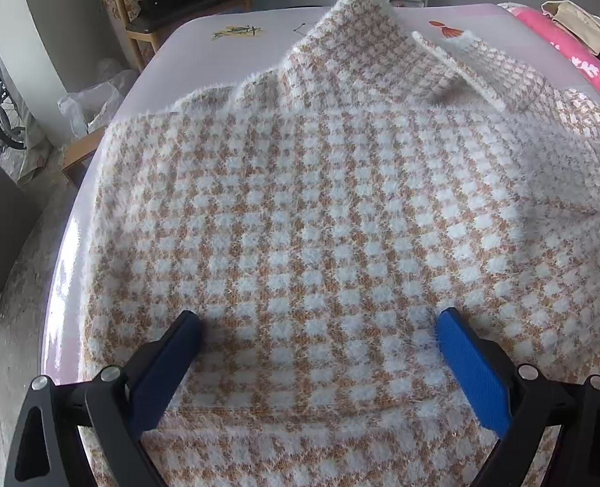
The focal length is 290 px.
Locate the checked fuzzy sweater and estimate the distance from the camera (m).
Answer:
(316,215), 0.132 m

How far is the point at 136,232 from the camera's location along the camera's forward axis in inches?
5.09

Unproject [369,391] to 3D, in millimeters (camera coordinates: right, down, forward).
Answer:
(26, 57, 98)

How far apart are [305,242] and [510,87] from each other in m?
0.225

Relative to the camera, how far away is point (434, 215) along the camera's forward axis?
127mm

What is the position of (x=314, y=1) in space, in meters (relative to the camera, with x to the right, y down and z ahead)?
(0.051, -1.296, 1.155)

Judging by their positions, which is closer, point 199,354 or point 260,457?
point 260,457

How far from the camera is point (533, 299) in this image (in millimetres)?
100

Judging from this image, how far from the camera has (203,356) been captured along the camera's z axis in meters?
0.108

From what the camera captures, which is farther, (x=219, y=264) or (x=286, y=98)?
(x=286, y=98)

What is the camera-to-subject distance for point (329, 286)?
0.118m

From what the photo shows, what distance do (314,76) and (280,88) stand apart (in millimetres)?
25

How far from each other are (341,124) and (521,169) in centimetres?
10.7

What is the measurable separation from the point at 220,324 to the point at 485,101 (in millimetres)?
235

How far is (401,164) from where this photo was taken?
140mm

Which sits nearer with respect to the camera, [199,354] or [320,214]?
[199,354]

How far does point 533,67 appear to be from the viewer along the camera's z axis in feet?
0.718

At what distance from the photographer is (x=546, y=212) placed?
0.111m

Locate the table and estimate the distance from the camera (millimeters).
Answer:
(203, 35), 286 millimeters
